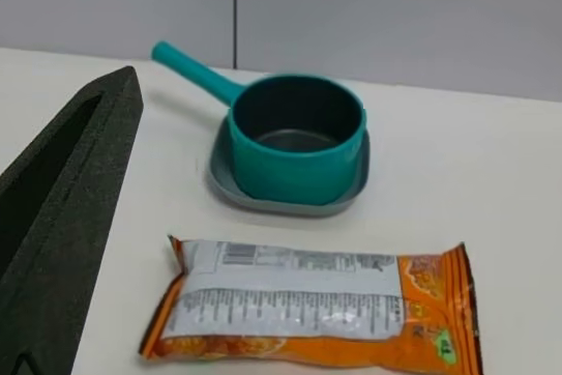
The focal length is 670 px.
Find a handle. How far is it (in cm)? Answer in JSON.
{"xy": [167, 53], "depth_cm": 57.6}
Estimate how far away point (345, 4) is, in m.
0.648
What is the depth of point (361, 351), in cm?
42.3
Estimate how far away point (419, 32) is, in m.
0.665
